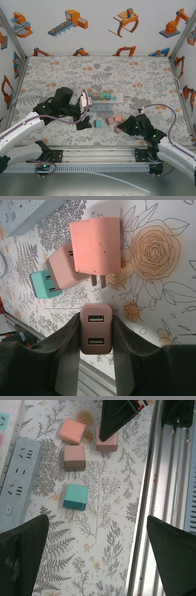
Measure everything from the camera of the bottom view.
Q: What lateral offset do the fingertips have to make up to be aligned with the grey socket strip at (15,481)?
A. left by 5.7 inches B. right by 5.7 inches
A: A
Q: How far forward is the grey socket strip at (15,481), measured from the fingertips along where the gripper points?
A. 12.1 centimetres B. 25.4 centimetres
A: A
